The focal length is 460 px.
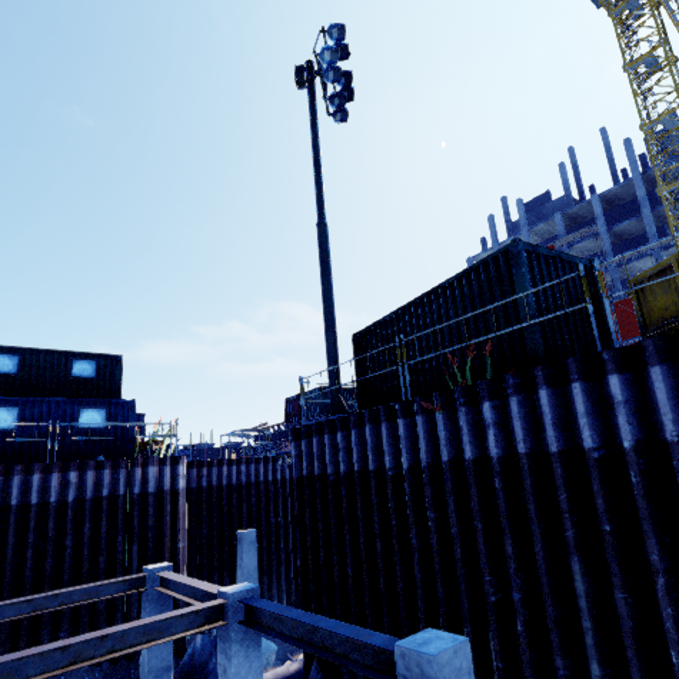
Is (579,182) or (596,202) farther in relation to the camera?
(579,182)

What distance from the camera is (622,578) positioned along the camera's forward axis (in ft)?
17.6

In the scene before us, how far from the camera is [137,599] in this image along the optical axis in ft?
52.2

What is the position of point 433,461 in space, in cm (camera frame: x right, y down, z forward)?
(174, 220, 809)

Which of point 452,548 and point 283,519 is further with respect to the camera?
point 283,519

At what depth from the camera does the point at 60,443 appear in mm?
18045

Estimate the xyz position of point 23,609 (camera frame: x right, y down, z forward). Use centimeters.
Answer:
(-717, 620, 1075)

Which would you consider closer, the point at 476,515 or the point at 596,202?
the point at 476,515

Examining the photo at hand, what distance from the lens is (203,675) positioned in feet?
46.2

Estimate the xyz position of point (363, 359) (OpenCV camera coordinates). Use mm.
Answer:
(742, 568, 12740)

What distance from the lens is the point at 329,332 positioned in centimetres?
1233

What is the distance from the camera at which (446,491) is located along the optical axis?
305 inches

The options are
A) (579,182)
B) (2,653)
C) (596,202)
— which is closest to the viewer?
(2,653)

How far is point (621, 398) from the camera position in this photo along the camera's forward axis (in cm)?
562

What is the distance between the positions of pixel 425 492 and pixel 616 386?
3.89 meters

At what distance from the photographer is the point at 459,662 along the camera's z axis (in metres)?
4.79

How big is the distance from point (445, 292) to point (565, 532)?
546cm

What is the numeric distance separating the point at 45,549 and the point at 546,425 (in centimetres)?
1582

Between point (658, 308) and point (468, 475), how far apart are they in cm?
438

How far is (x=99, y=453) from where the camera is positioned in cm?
1868

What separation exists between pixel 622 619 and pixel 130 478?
16025mm

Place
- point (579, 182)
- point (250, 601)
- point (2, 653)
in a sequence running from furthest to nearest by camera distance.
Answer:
point (579, 182)
point (2, 653)
point (250, 601)

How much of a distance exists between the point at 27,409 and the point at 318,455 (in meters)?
13.0
